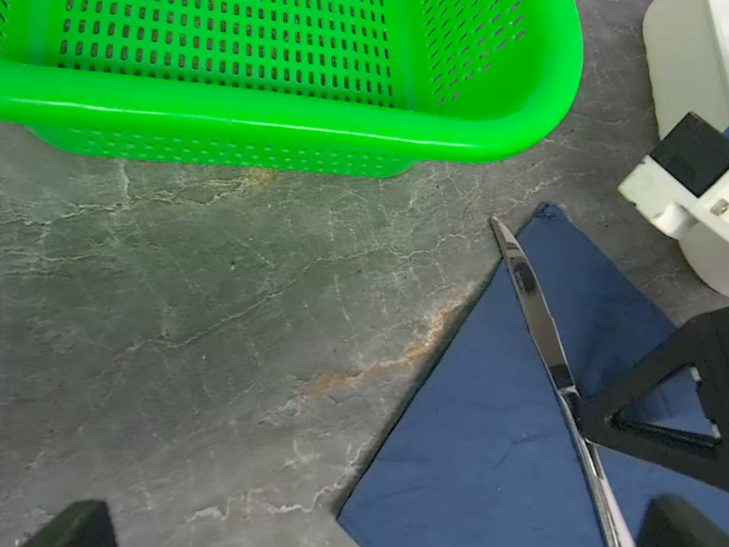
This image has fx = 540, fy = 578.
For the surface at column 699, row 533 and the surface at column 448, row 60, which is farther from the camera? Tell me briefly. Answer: The surface at column 448, row 60.
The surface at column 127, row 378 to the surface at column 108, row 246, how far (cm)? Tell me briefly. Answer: roughly 5.4 cm
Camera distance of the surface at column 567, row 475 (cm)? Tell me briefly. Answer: 27.2 cm, roughly.
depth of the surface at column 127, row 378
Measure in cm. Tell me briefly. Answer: The surface at column 127, row 378 sits about 22.5 cm away.
